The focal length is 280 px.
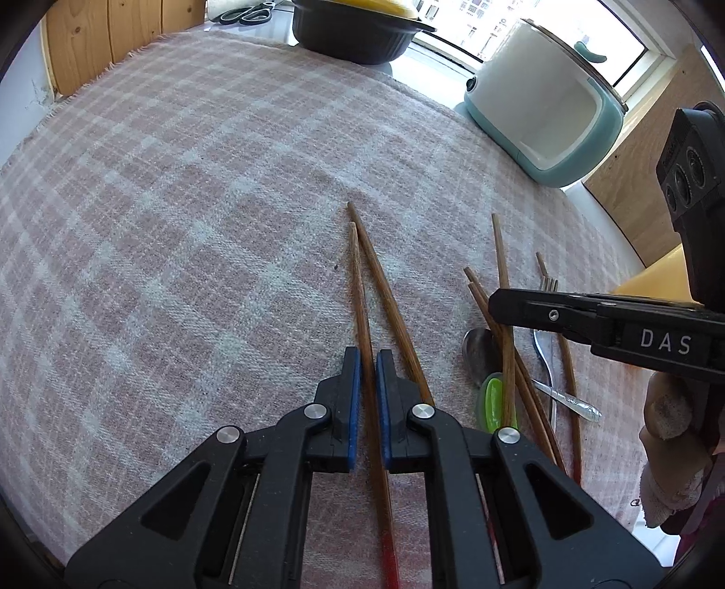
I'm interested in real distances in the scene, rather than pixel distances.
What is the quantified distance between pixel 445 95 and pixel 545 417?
0.345 metres

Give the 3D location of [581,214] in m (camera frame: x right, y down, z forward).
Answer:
(0.282, -0.093, 0.272)

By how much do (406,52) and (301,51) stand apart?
19.2cm

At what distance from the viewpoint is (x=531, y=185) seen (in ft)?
0.800

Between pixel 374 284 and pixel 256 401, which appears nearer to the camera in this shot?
pixel 256 401

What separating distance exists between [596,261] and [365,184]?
28.6 centimetres

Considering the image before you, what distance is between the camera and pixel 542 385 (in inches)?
5.76

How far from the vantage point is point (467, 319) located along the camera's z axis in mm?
154

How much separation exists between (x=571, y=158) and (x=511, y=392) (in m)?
0.212

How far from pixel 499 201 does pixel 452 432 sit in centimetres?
20.2

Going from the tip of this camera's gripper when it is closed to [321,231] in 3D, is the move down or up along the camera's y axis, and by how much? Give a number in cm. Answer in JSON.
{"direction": "up", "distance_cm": 6.4}

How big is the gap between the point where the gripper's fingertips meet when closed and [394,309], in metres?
0.029

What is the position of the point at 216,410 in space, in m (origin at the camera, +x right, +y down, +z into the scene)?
(-0.063, 0.054, 0.100)

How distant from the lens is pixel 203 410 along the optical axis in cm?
9.8

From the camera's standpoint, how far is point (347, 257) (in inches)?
5.75

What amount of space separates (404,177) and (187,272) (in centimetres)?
15.0

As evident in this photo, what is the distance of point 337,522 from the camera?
0.093 m

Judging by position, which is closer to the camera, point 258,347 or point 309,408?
point 309,408

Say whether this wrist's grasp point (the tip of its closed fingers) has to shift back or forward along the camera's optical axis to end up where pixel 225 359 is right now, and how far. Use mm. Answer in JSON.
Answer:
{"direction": "back", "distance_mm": 21}

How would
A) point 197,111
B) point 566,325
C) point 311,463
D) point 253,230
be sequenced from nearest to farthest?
point 311,463 → point 566,325 → point 253,230 → point 197,111

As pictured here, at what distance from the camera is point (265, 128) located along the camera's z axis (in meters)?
0.166

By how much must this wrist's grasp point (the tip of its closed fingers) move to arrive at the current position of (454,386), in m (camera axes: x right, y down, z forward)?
(0.049, 0.018, 0.006)

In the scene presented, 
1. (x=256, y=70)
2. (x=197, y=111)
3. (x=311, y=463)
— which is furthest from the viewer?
(x=256, y=70)

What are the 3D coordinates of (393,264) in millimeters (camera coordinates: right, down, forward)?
(16, -12, 153)

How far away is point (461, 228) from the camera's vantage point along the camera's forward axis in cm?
18.1

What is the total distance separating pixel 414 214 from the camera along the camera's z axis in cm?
17.2

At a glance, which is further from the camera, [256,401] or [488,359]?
[488,359]
